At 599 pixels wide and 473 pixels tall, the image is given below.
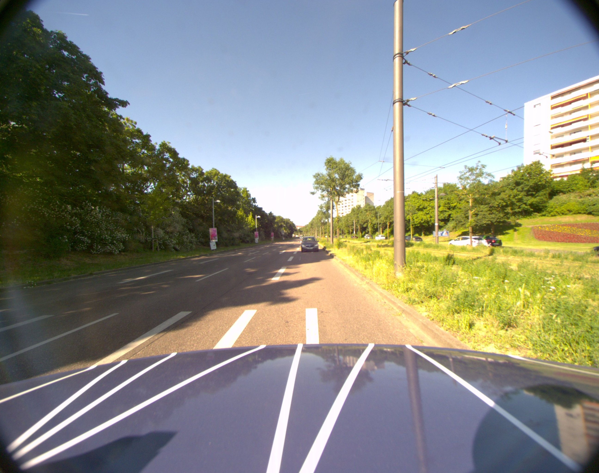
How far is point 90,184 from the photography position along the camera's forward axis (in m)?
10.6

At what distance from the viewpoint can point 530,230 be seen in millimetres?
32707

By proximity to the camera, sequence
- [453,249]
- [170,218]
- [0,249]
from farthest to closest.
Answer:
[170,218] → [453,249] → [0,249]

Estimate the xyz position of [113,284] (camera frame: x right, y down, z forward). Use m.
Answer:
(-7.45, 1.84, 8.39)

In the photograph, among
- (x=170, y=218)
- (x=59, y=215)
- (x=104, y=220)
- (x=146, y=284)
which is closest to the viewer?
(x=146, y=284)

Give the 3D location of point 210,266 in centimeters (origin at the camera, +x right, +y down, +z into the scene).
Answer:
(-552, 170, 1285)

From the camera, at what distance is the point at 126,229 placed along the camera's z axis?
17.7 metres

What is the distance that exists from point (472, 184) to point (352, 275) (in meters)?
17.8

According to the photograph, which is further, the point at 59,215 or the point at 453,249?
the point at 453,249

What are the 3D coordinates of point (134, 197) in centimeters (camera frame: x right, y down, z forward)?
(-1664, -412, 2102)

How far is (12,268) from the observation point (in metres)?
9.88

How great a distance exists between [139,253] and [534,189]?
61.2 metres

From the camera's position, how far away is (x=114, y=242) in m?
15.1

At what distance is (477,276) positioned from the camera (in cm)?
597

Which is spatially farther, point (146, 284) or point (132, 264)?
point (132, 264)

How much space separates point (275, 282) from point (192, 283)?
10.7ft

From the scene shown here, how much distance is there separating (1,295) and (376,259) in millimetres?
14217

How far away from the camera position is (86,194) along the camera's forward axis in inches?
531

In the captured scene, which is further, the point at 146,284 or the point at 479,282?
the point at 146,284

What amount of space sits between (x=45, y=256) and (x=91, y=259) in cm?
215

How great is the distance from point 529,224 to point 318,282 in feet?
149

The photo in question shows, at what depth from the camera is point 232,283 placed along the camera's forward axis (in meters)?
7.92

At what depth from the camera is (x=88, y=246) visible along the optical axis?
1381 centimetres
